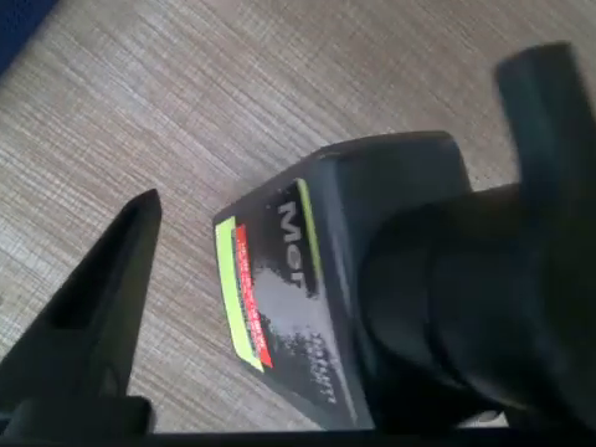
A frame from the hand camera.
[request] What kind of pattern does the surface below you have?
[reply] Woodgrain
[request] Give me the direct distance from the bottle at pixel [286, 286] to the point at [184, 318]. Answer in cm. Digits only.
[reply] 9.2
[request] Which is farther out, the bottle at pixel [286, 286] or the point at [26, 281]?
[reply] point at [26, 281]
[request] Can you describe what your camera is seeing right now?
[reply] A dark bottle-like container with a label that has yellow-green and red stripes is on a brownish, wood-look surface, with black gripper parts at the edges of the view.
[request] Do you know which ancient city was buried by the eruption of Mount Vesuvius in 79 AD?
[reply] Pompeii
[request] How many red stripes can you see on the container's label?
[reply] Just one
